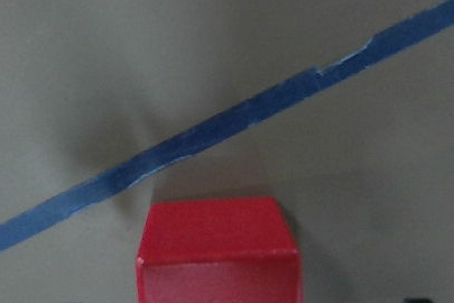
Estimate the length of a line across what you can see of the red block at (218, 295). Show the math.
True size ≈ 4.7 cm
Endpoints: (139, 295), (300, 295)
Apparent size = 300 - 139 = 161 px
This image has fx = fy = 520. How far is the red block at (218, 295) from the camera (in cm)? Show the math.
Depth = focal length * true size / apparent size = 520 * 4.7 / 161 = 15.2 cm
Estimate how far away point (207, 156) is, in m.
0.20
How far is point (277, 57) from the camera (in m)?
0.19
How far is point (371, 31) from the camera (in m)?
0.19
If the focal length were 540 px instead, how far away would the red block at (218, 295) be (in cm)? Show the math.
Depth = focal length * true size / apparent size = 540 * 4.7 / 161 = 15.8 cm
